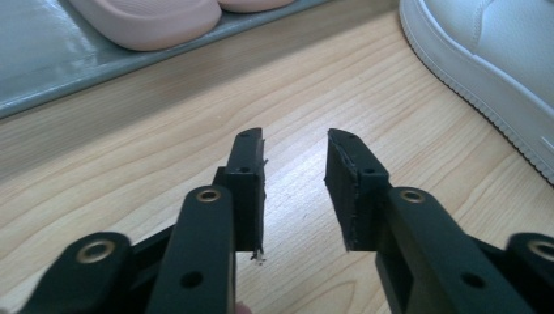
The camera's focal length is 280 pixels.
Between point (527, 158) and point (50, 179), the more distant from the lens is point (527, 158).
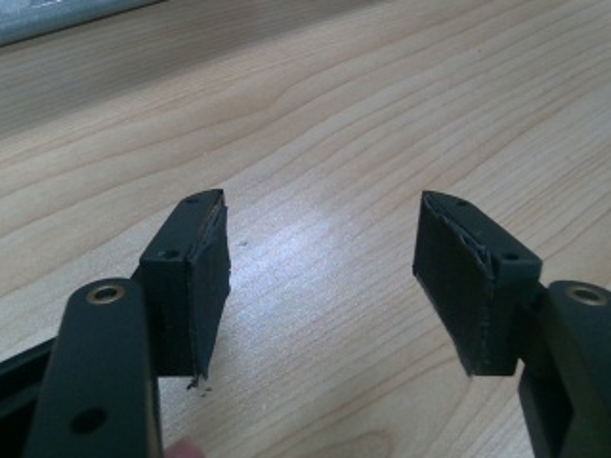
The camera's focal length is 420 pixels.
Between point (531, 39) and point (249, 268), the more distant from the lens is point (531, 39).
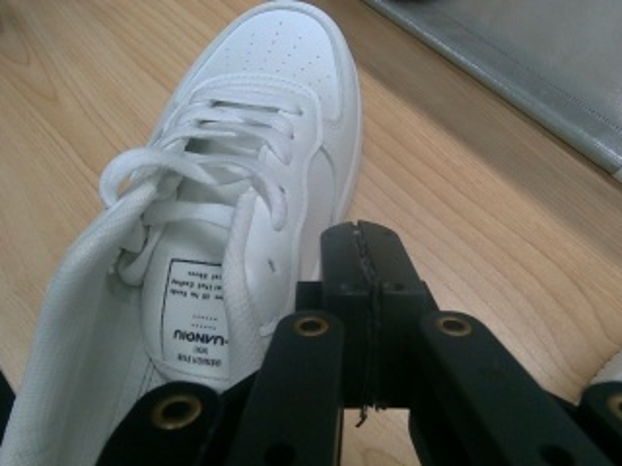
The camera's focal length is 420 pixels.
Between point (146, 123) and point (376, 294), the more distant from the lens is point (146, 123).
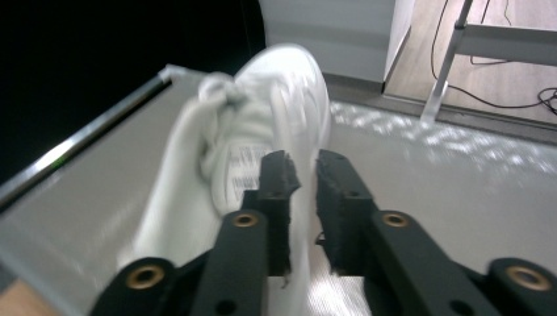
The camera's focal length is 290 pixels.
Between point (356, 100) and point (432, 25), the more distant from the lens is point (432, 25).
